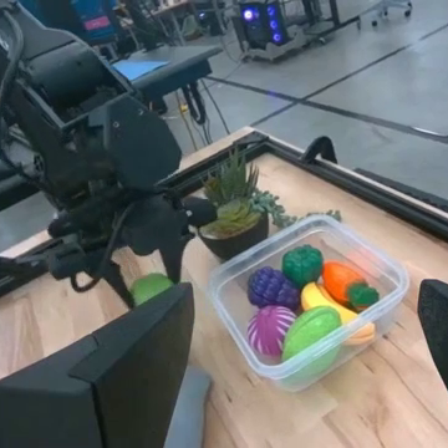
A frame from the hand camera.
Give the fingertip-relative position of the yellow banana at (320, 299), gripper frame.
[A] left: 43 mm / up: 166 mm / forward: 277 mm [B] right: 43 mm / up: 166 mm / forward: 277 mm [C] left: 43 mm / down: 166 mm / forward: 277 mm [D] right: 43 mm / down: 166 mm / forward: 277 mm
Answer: D
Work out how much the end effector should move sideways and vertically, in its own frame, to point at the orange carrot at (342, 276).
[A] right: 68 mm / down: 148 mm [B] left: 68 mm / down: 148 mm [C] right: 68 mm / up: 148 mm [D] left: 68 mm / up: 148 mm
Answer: A
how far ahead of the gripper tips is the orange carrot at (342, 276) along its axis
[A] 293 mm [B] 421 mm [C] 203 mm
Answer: A
